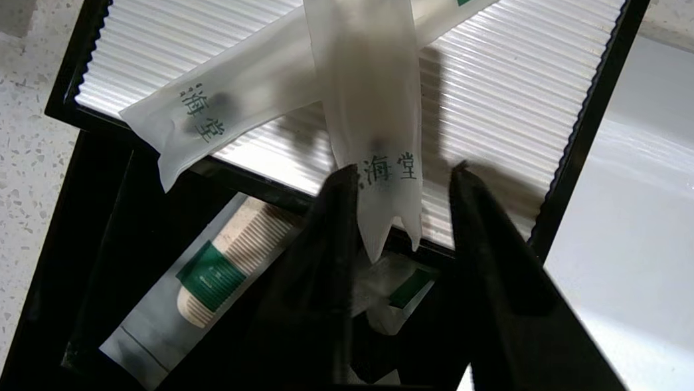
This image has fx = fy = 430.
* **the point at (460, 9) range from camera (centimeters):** 16.1
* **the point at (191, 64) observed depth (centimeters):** 18.4
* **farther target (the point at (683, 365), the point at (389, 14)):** point at (683, 365)
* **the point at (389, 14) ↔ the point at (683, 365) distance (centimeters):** 39.0
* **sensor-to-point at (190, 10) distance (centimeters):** 18.4
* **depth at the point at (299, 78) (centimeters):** 16.5
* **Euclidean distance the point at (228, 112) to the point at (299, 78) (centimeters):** 3.0
